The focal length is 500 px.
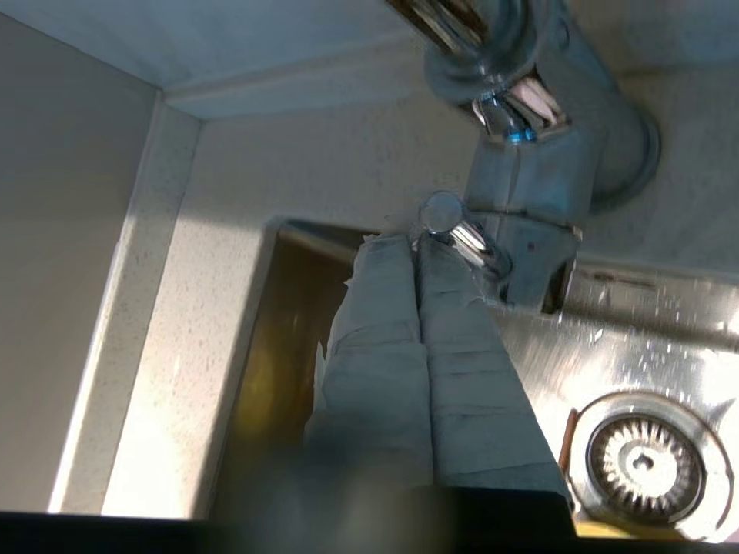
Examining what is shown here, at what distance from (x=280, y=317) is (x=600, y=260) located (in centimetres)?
28.7

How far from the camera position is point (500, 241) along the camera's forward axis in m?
0.177

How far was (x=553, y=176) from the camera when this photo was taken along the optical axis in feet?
0.566

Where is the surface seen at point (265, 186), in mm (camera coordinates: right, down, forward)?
(-89, -78, 428)

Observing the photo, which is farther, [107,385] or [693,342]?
[107,385]

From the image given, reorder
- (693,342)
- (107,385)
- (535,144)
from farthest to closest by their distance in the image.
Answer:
(107,385) → (693,342) → (535,144)

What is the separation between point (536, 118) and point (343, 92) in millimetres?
214

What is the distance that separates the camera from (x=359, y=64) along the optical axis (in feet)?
1.025

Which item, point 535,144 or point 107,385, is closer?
point 535,144

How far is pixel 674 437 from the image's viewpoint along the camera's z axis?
0.371 meters

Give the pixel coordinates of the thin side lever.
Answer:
[463,230]

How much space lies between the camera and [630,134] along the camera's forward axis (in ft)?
0.650

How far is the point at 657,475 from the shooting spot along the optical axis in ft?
1.228

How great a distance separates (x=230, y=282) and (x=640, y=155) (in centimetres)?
33.3

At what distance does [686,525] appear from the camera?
0.358 metres

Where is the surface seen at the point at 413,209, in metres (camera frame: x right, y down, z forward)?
(0.028, -0.043, 0.318)

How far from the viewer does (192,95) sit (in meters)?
0.472

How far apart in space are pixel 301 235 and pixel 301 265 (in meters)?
0.033
